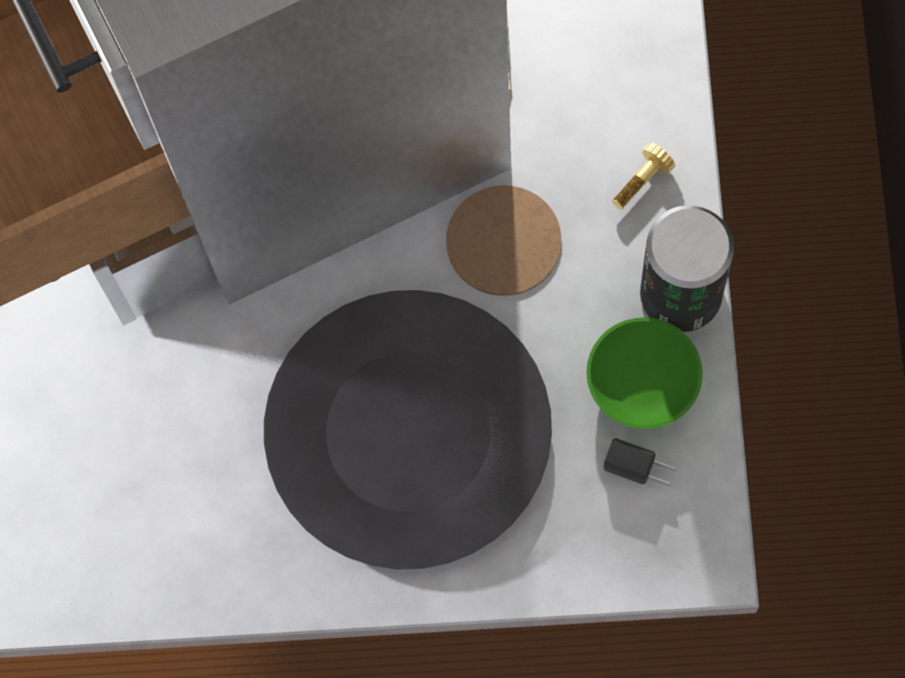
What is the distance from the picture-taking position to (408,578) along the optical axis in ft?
6.00

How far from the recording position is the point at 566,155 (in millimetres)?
1927

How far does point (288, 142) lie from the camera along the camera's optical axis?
166.0cm

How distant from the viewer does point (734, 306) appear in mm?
2725

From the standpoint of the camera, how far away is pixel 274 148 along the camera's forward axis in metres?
1.66

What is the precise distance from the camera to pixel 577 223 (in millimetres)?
1910

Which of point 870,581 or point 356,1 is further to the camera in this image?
point 870,581

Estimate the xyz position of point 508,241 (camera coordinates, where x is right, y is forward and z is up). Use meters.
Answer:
(0.045, 1.903, 0.079)

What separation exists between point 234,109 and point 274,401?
355mm

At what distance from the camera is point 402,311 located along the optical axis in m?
1.88

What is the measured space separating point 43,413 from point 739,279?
42.83 inches

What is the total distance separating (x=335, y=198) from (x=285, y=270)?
114 mm

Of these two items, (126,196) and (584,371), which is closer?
(126,196)

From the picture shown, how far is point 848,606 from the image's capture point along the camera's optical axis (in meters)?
2.62

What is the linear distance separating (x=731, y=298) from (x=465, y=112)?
40.08 inches

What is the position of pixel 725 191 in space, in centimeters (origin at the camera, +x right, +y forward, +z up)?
(32.0, 276.6, 17.3)

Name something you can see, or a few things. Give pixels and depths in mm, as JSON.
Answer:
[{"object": "coaster", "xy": [504, 240], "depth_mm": 1903}, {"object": "can", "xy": [686, 267], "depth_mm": 1767}]
